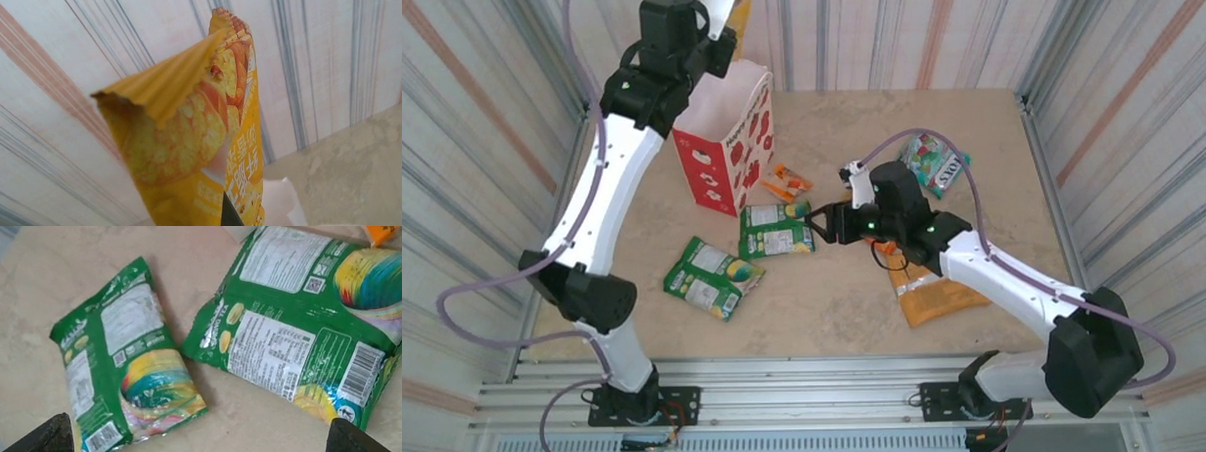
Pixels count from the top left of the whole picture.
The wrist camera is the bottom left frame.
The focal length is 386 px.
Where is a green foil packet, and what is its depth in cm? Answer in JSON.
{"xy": [326, 319], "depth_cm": 25.0}
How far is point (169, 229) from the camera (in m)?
0.415
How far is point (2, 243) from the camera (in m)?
0.659
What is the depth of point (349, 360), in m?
0.234
